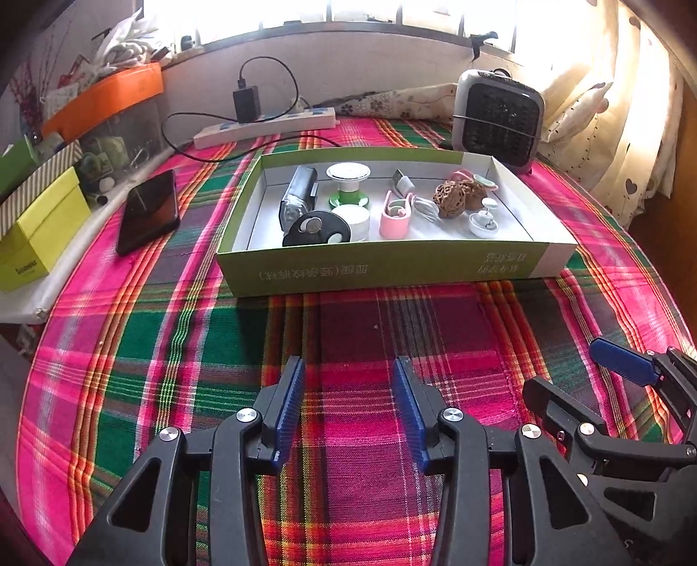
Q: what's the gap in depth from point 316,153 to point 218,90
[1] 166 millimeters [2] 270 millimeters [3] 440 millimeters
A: [1] 166 millimeters
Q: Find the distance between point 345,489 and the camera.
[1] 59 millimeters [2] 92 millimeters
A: [2] 92 millimeters
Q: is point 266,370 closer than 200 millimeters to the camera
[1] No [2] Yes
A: [2] Yes
